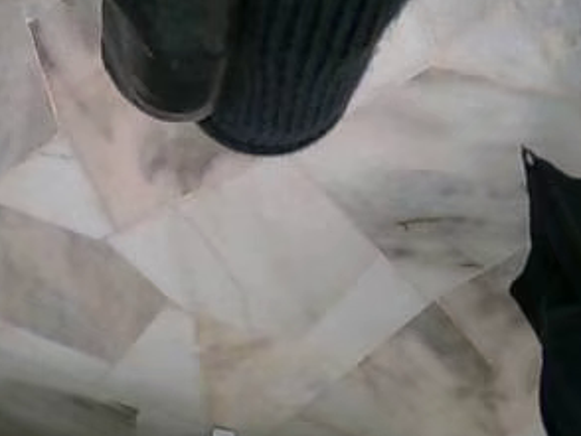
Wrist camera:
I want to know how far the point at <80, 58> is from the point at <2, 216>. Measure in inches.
Roughly 11.8 inches in a straight line.
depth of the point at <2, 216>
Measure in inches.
The camera is 42.4 inches from the point at <2, 216>.
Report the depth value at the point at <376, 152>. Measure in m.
Roughly 0.982 meters from the viewpoint.
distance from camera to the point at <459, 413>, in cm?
Roughly 132.3 centimeters.
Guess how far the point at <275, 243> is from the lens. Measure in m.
Close to 1.090 meters.
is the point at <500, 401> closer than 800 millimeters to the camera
No
